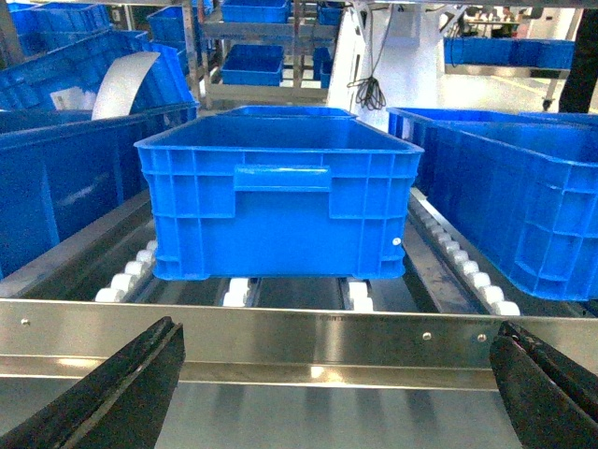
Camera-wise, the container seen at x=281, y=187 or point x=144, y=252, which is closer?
The container seen at x=281, y=187, it seems.
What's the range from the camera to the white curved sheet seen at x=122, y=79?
It's roughly 72 cm from the lens.
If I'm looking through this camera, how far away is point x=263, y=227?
Depth: 44 cm.
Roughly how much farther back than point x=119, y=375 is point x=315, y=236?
37 cm farther.
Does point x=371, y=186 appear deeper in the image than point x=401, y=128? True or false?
false
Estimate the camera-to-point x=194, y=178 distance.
Somewhere near 41 cm.
